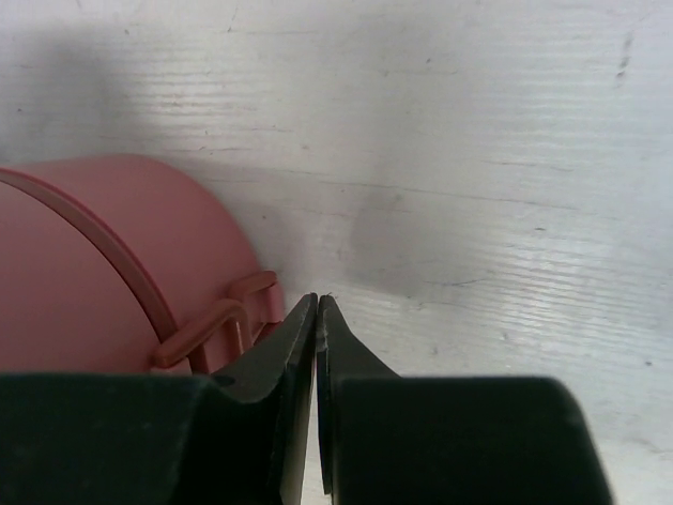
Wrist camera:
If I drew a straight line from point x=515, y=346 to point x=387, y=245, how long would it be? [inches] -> Roughly 2.7 in
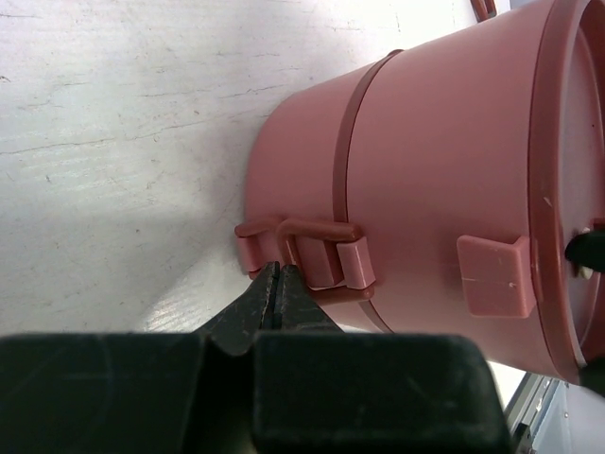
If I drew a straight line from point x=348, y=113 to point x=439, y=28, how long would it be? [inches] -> Roughly 10.1 in
